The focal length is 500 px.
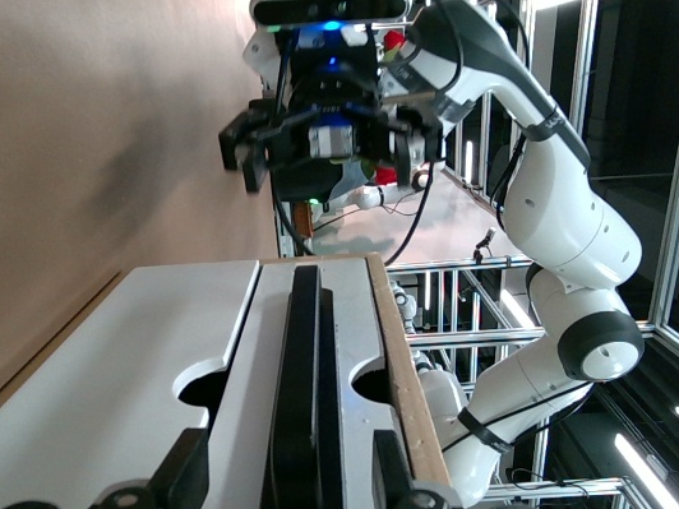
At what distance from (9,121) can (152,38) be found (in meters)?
0.28

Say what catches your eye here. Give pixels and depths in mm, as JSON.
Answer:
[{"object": "handle", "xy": [300, 375], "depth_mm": 181}]

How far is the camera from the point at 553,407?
0.77m

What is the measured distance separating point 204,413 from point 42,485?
0.213 feet

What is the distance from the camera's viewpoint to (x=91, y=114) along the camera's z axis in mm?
356

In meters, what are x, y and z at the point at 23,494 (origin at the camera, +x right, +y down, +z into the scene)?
(-0.116, 0.088, 0.174)

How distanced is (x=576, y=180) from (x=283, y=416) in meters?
0.51

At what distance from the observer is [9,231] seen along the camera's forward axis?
25.5 centimetres

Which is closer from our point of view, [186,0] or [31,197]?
[31,197]

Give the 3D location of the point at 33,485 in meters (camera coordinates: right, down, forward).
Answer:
(-0.115, 0.087, 0.178)

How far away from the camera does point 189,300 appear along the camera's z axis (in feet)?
1.06

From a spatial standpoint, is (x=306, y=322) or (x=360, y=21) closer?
(x=306, y=322)

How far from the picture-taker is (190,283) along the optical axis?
13.76 inches

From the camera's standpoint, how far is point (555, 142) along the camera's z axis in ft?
1.80

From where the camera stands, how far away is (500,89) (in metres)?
0.52

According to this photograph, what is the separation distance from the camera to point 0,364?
0.788ft

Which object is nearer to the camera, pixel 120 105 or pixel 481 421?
pixel 120 105

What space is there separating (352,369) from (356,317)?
0.06m
